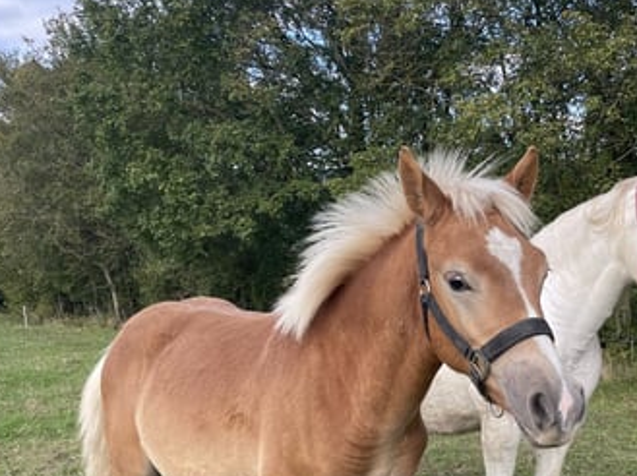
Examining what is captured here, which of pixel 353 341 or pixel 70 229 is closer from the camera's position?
pixel 353 341

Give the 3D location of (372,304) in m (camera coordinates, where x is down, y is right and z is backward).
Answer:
(0.22, 0.18, -2.21)

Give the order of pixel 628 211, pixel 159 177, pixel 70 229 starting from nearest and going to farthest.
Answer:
1. pixel 628 211
2. pixel 159 177
3. pixel 70 229

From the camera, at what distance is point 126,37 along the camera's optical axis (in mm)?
17691

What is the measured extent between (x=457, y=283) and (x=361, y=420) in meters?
0.54

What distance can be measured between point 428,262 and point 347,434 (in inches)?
23.5

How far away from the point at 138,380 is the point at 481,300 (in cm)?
187

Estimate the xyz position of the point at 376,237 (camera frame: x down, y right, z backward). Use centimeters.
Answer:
(0, 20, -232)

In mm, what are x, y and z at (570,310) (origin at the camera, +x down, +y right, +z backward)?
(404, 1403, -3708)

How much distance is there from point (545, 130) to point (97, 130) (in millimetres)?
11461

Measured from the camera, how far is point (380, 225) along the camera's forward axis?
2322 mm

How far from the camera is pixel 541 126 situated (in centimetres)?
951

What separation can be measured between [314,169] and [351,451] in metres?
14.2

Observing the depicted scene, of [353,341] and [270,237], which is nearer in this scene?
[353,341]

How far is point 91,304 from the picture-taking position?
2491 centimetres

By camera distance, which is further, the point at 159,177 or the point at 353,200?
the point at 159,177

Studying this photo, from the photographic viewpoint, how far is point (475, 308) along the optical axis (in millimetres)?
1916

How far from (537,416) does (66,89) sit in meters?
21.1

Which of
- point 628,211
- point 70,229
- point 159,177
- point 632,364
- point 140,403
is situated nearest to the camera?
point 140,403

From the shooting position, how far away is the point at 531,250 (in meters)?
2.03

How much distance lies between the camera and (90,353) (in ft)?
46.6

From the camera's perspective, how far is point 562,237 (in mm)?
3865

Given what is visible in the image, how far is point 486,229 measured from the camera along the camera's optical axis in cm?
201
